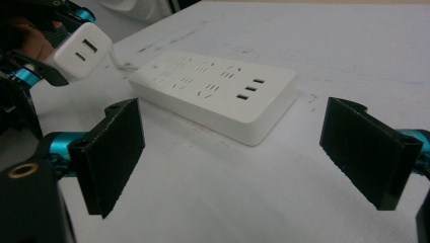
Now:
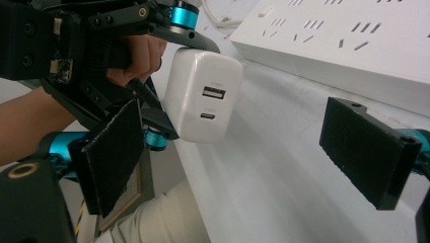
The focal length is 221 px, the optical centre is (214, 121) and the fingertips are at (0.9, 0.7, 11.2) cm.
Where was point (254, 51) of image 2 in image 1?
[145, 90]
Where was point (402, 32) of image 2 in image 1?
[227, 93]
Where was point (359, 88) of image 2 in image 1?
[208, 123]
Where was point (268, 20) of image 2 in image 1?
[159, 71]
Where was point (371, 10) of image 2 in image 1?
[217, 79]
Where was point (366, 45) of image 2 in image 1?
[210, 96]
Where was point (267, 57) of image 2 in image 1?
[154, 96]
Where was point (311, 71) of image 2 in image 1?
[182, 109]
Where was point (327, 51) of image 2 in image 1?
[190, 96]
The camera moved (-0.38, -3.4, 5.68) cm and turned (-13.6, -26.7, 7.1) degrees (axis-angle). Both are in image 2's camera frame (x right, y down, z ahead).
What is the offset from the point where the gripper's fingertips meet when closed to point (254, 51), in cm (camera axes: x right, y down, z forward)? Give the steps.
Match in image 1: (145, 90)
Lens distortion: small
With the camera's turn undone = (145, 90) rotated by (13.6, 26.7, -7.1) degrees = (243, 38)
Parallax in y = 38 - 51 = -13 px
Pixels from centre = 38 - 121 = -83 px
Depth = (focal length · move down - pixels from centre · move ahead) / parallax = (221 · (-3.4) - (-83) · 5.68) / (-13) = (-751.4 - (-471.44)) / (-13) = -279.96 / (-13) = 21.5 cm
Right of the camera = (x - centre x) · depth / focal length = (254 - 214) · 21.5 / 221 = 3.9 cm
Down from the camera = (y - centre y) · depth / focal length = (51 - 121) · 21.5 / 221 = -6.8 cm
Offset = (right, down, depth) - fingertips = (3.9, -6.8, 21.5) - (0.9, 0.7, 11.2) = (3.0, -7.5, 10.3) cm
Would closing now pinch that exact spot? no
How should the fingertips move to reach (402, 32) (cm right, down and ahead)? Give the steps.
Match in image 1: (227, 93)
Lens distortion: small
With the camera's turn undone = (227, 93) rotated by (13.6, 26.7, -7.1) degrees = (339, 18)
Parallax in x = 339 - 402 = -63 px
Pixels from centre = 339 - 214 = 125 px
Depth = (focal length · move right - pixels from centre · move ahead) / parallax = (221 · (-0.38) - 125 · 5.68) / (-63) = (-83.98 - 710) / (-63) = -793.98 / (-63) = 12.6 cm
Right of the camera = (x - centre x) · depth / focal length = (402 - 214) · 12.6 / 221 = 10.7 cm
Down from the camera = (y - centre y) · depth / focal length = (32 - 121) · 12.6 / 221 = -5.1 cm
Offset = (right, down, depth) - fingertips = (10.7, -5.1, 12.6) - (0.9, 0.7, 11.2) = (9.8, -5.8, 1.4) cm
Would closing now pinch that exact spot? no
